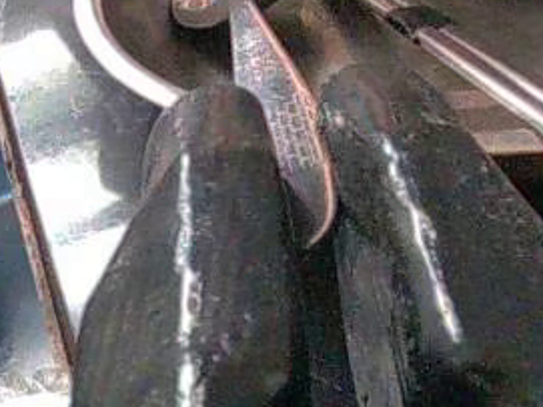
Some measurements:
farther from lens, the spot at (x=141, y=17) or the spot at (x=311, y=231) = spot at (x=141, y=17)
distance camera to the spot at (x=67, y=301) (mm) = 159
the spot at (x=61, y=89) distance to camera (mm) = 222
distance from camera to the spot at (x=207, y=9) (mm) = 213
